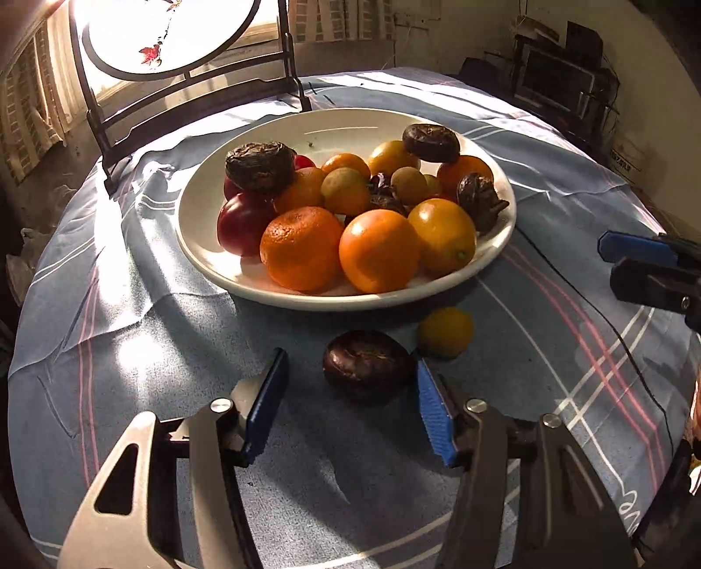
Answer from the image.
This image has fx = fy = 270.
> What's the z-distance of point (461, 430) from the camera in millimeters? Use a full sentence.
Relative to the camera, point (461, 430) sits at a depth of 67 millimeters.
> What's the distance to point (161, 291) from the camera position in millimeters? Use a full sentence.
Point (161, 291) sits 141 millimeters from the camera.
> Could you estimate how far point (254, 294) is from the camera in millimeters? Use a full sentence.
In camera coordinates, point (254, 294) has a depth of 115 millimeters.
> Range to point (172, 311) in millimeters? Use a full sentence.
Along the camera's viewing axis, point (172, 311) is 135 millimeters out.
> From point (461, 430), how far is point (254, 294) in millimeters? Use a full sentence.
From point (461, 430) to point (254, 294) it is 97 millimeters.
